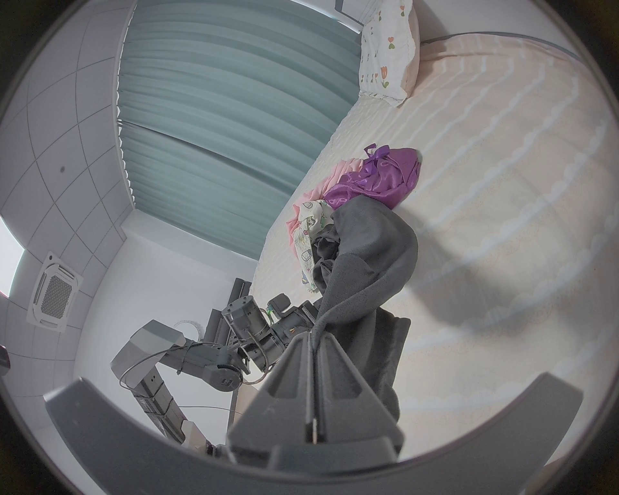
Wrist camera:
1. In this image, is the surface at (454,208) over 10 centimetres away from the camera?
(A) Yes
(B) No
A
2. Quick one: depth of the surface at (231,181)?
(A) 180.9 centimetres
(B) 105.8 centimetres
A
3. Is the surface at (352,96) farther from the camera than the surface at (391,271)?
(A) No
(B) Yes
B
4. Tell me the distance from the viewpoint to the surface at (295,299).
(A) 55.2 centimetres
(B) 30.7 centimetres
A
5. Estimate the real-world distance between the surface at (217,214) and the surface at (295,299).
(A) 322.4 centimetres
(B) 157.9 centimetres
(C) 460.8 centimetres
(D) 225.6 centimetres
D
